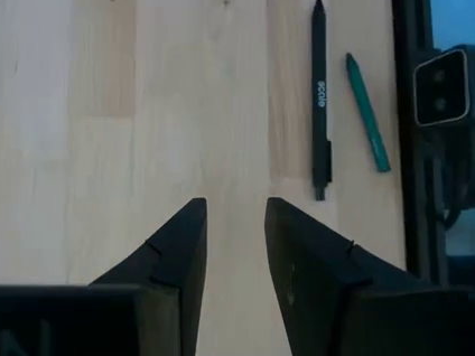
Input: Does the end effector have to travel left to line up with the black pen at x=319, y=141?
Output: No
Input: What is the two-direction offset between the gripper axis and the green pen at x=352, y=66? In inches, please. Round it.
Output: Right: 4 in and up: 1 in
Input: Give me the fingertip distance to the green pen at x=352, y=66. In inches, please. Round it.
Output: 8 in
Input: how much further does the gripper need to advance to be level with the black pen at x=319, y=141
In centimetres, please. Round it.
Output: 15 cm
